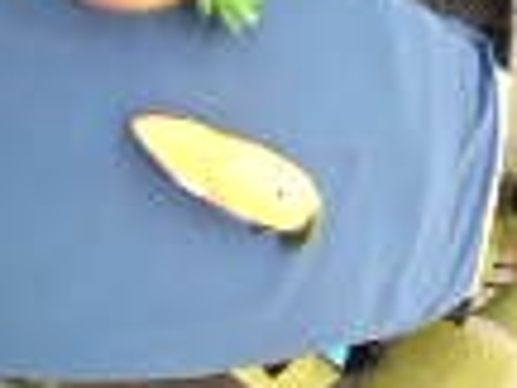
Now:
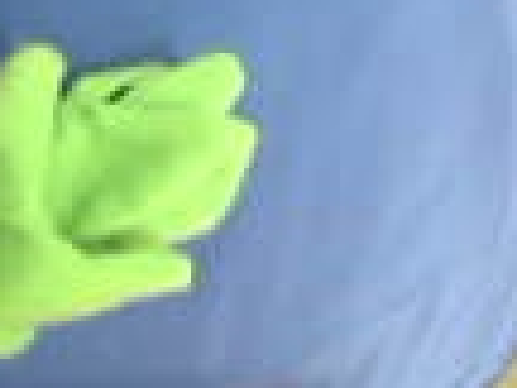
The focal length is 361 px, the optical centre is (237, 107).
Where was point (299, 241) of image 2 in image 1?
[268, 88]
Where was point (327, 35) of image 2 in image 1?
[279, 23]
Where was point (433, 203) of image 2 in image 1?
[329, 102]
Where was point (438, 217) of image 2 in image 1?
[333, 111]
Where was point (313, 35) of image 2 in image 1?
[274, 22]
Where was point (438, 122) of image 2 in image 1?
[327, 65]
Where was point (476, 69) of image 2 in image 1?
[351, 50]
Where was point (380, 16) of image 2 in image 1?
[299, 20]
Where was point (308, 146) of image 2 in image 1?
[271, 56]
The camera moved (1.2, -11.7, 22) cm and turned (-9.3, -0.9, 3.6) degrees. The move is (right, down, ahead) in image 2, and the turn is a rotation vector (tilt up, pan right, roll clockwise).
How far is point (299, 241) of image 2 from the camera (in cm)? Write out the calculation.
Same point in image 1: (268, 88)
Lens distortion: too large to triangulate
Depth ≈ 11.1 cm
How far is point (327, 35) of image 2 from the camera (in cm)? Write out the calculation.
Same point in image 1: (279, 23)
Lens distortion: small
Corrected for the turn = (279, 23) rotated by (9.3, 0.9, -3.6) degrees = (280, -45)
Parallax in y = -45 − 35 = -80 px
Pixels from centre = -45 − 107 = -152 px
Depth = (focal length × move down − pixels from centre × move ahead) / parallax = (361 × (-11.7) − (-152) × 22) / (-80) = (-4223.7 − (-3344)) / (-80) = -879.7 / (-80) = 11.0 cm
